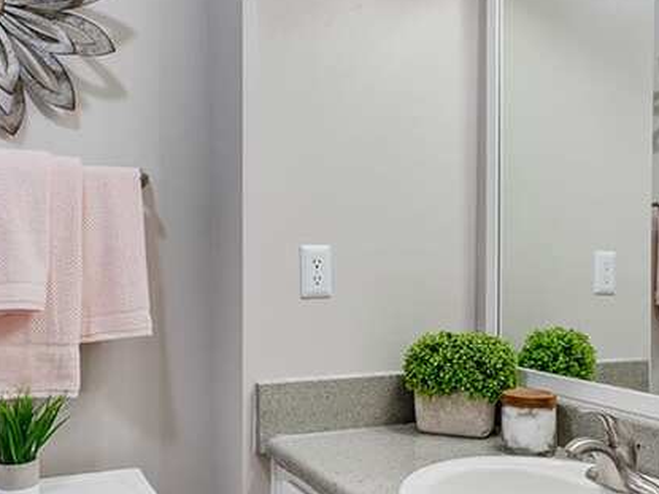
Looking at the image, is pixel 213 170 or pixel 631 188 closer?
pixel 631 188

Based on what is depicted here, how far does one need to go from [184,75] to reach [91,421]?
831 mm

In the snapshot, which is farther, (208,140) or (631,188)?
(208,140)

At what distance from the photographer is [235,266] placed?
1500 mm

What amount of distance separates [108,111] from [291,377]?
73cm

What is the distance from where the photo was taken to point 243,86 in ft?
4.83

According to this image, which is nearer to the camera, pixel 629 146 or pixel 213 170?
pixel 629 146

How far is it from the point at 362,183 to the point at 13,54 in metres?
0.80

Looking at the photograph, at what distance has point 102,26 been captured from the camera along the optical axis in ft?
5.25

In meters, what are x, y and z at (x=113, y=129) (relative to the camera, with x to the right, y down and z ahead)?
(-0.49, -0.27, 1.61)

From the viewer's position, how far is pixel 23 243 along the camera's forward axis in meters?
1.36

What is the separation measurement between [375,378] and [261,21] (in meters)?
0.81

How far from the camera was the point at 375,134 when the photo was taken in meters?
1.60

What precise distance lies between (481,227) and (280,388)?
2.08 ft

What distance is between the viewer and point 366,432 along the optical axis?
1.51 meters

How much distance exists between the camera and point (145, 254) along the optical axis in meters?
1.56

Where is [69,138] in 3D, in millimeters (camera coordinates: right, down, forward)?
(-581, -240, 1567)

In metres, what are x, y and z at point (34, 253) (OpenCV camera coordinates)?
(-0.58, 0.01, 1.37)

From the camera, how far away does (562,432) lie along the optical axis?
1.42 m

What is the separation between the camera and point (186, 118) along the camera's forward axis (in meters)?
1.68

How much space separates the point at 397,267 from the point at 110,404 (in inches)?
28.6
